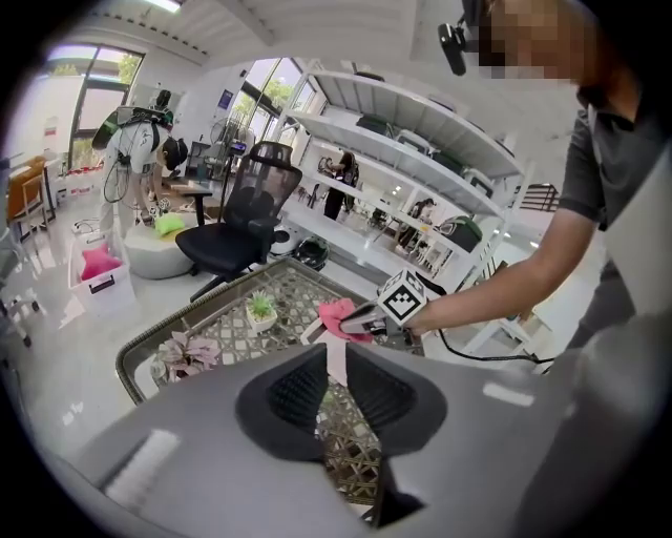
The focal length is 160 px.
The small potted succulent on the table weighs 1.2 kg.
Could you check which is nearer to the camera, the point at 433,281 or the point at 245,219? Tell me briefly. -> It looks like the point at 245,219 is nearer.
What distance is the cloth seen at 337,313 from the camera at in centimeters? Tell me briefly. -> Roughly 38.0 centimetres from the viewpoint.
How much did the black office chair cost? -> I can't tell the chair's price from the photo.
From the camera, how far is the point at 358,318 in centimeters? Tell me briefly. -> Estimated at 33.3 centimetres.
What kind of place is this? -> A bright indoor workspace or lab
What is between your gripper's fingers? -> A strip of pale pink material, which looks like cloth, is between the fingers.
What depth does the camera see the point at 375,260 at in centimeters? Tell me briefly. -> Roughly 127.4 centimetres.
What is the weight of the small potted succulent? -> 1.2 kg
